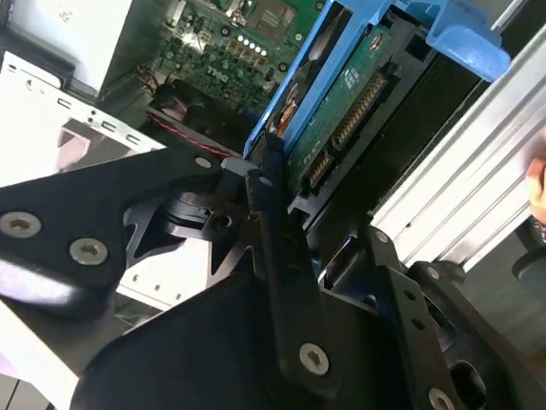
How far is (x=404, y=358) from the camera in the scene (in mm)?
75

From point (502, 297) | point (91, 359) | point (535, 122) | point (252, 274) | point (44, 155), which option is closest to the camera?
point (91, 359)

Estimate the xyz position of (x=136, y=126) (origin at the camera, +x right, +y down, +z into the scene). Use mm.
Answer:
(-115, -67, 320)

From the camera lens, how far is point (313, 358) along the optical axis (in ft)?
0.216

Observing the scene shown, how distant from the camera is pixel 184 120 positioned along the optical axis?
13.39 inches

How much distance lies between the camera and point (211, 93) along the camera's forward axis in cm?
44.9

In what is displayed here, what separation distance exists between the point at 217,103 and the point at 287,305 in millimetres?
353

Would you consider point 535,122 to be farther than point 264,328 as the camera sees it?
Yes

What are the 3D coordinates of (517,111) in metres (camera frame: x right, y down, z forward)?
(0.305, -0.117, 0.459)

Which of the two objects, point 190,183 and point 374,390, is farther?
point 190,183

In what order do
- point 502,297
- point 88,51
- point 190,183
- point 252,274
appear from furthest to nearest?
point 502,297 > point 88,51 > point 190,183 > point 252,274

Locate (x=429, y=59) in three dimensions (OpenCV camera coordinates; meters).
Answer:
(0.045, -0.042, 0.106)

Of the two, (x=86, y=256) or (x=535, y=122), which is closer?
(x=86, y=256)

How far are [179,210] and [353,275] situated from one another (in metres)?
0.056

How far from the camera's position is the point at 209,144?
1.068 feet

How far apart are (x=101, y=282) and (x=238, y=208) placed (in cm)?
5.2

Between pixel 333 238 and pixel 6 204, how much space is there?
0.095 metres

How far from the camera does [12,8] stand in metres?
0.278

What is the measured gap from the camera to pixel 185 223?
0.353ft

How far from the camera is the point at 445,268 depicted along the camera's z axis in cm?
58.8

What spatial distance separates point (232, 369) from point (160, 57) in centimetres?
43.2

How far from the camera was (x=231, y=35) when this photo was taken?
16.22 inches

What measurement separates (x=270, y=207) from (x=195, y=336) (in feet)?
0.148
